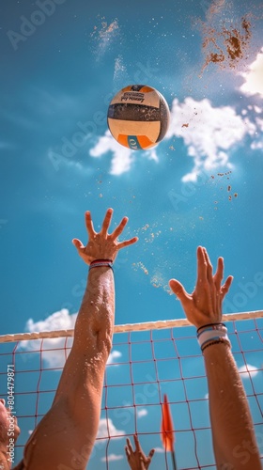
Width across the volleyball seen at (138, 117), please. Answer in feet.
0.7
